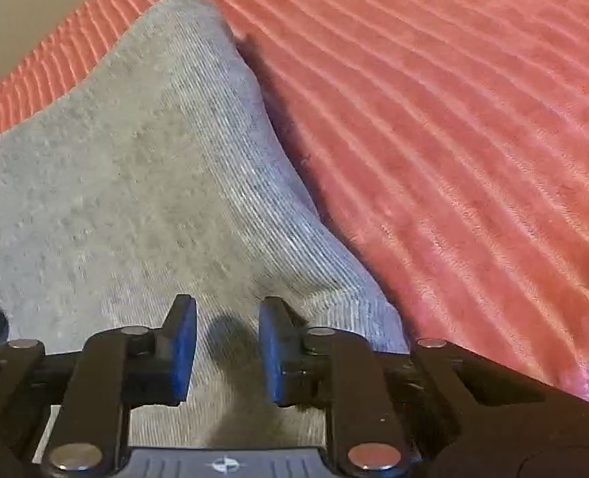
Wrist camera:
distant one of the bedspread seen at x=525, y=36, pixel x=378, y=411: the bedspread seen at x=525, y=36
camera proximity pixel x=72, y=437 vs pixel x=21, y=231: pixel x=72, y=437
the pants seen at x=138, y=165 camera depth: 0.191 m
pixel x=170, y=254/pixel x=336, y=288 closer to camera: pixel x=336, y=288
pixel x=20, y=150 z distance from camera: 0.234 m
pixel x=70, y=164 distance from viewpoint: 0.211 m
